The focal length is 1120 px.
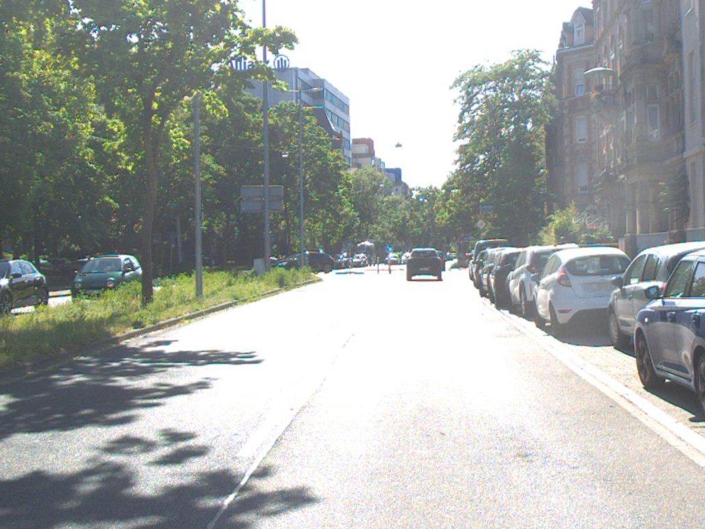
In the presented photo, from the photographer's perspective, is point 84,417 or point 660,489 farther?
point 84,417

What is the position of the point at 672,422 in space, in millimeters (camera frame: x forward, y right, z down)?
(9747, 2840, 1339)

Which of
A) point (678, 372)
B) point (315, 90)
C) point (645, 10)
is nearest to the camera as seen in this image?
point (678, 372)

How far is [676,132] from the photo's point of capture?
41219mm

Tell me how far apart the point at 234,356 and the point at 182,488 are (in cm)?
854

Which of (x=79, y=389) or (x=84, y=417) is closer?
(x=84, y=417)

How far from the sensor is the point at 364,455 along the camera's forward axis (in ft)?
26.9

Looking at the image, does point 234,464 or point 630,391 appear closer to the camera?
point 234,464

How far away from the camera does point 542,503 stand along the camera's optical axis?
6.60 m

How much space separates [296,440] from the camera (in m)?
9.08

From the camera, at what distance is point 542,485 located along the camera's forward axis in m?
7.28

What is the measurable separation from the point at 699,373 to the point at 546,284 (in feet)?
33.5

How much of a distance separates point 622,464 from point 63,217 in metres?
59.0

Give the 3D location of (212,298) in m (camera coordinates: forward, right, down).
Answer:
(28.63, -3.52, 0.83)

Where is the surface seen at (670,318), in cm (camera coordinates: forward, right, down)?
(1108, 321, 52)

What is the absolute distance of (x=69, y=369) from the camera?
14181 mm

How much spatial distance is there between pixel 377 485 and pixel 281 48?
63.4 feet

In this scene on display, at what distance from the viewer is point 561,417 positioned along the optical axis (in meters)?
9.99

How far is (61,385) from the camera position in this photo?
1252 centimetres

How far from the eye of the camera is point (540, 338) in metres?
18.8

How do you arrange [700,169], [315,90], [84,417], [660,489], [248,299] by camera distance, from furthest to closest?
[315,90]
[700,169]
[248,299]
[84,417]
[660,489]

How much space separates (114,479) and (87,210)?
195ft

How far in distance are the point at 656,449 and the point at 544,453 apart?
0.90m
